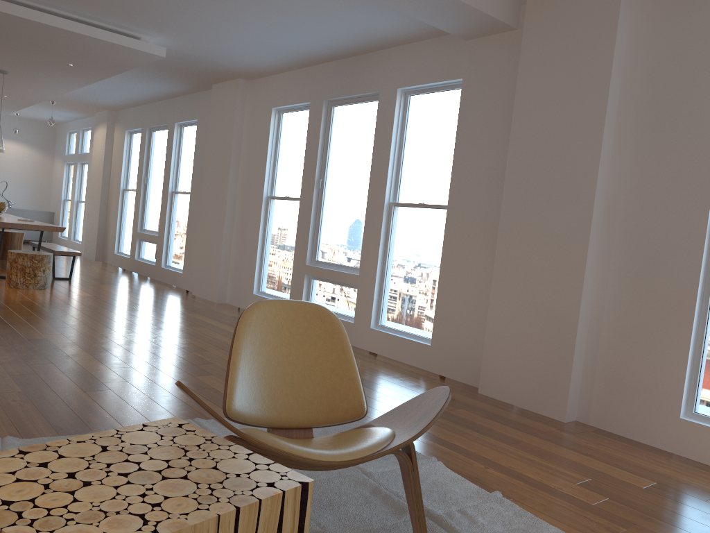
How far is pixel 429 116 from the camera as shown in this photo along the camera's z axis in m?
5.24

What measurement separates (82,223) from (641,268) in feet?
37.3

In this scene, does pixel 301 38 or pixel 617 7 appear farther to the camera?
pixel 301 38

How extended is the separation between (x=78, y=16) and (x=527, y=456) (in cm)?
528

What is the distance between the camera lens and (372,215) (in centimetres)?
556

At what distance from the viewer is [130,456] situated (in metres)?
1.31

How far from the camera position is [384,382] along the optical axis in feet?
14.4

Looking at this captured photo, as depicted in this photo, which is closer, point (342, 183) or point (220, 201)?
point (342, 183)

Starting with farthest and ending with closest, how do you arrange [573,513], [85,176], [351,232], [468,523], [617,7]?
[85,176], [351,232], [617,7], [573,513], [468,523]

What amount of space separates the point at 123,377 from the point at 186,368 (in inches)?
19.5

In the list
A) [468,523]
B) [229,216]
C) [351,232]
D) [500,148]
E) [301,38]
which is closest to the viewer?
[468,523]

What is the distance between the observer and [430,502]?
245cm

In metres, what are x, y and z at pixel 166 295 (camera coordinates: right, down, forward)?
(-2.33, 0.36, 7.61)

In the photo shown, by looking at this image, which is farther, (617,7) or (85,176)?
(85,176)

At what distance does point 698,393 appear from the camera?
348cm

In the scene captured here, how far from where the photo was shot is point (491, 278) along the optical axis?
451 cm

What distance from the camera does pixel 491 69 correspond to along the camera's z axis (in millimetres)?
4606

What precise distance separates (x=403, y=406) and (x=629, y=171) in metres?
2.37

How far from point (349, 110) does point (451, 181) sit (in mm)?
1640

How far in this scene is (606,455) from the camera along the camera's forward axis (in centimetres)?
331

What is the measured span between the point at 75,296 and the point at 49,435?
14.4 feet

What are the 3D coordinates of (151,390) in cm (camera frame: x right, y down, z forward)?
(-118, 72, 358)

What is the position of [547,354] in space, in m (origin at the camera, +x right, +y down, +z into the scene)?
(1.25, 0.57, 3.99)
